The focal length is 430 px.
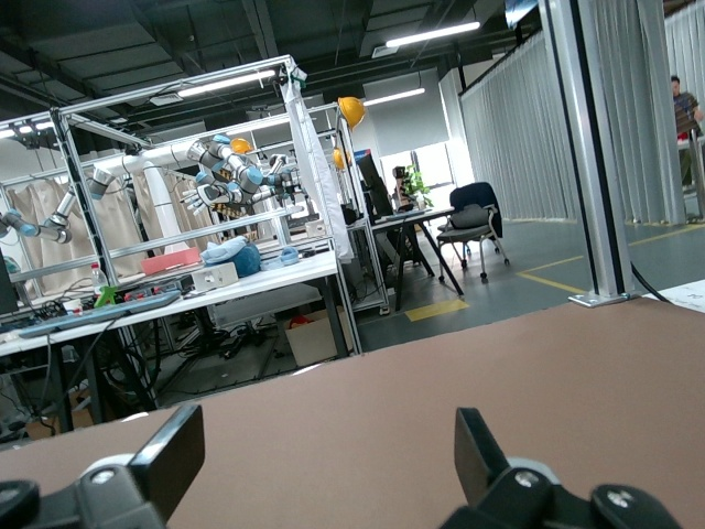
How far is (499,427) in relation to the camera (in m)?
0.333

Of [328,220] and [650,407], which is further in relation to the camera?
[328,220]

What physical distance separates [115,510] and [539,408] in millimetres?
330

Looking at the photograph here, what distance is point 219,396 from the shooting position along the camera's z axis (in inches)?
21.00

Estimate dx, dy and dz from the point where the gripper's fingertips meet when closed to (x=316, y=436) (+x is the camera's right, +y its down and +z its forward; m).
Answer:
(-0.025, 0.089, 0.219)

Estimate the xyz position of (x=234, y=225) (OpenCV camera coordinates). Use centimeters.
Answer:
(-67.2, -24.2, 235.4)

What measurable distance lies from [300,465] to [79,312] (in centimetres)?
189.3

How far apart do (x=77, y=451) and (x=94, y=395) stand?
5.277ft

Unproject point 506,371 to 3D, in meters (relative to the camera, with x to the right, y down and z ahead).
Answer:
(0.147, 0.101, 0.417)

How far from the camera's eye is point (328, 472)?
0.328 meters

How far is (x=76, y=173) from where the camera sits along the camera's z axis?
211.8 centimetres

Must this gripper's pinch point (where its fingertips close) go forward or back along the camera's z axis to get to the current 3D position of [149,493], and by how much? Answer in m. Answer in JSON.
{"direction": "back", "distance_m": 0.056}

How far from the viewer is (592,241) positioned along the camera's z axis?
541 mm

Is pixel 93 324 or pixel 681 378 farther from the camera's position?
pixel 93 324

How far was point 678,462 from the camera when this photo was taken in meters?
0.256

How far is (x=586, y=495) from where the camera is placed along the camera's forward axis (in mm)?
240

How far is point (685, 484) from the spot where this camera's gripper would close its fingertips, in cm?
21.8

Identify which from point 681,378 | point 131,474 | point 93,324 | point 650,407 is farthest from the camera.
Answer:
point 93,324

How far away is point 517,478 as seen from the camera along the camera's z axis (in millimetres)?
105

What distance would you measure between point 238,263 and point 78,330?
689 mm

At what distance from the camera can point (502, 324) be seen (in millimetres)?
536

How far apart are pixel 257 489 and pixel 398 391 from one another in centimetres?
16.5

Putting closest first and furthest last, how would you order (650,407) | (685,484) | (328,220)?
1. (685,484)
2. (650,407)
3. (328,220)

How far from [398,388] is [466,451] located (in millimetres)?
310

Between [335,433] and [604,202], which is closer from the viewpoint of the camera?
[335,433]

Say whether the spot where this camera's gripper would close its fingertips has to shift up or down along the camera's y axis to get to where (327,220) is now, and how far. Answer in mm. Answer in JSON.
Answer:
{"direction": "up", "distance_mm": 316}

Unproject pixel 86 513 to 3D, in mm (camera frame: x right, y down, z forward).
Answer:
(-58, 53, 91)
